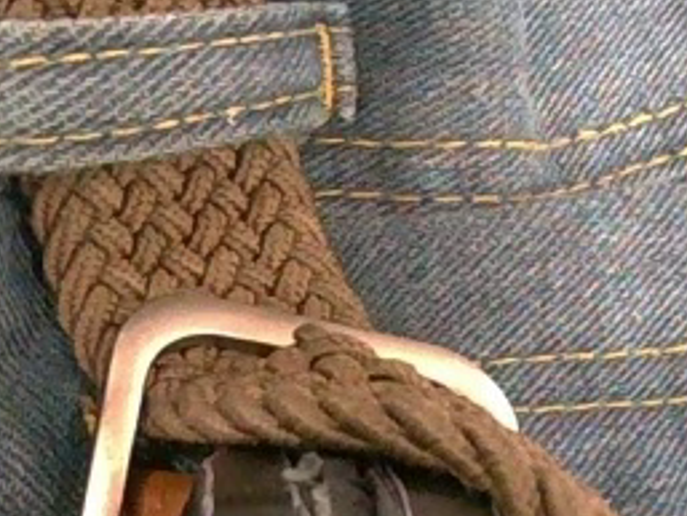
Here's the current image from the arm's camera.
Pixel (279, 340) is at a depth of 3 in.
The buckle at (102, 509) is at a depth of 3 in.
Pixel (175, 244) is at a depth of 4 in.
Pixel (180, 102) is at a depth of 4 in.
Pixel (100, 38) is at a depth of 4 in.
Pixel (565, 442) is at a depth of 4 in.
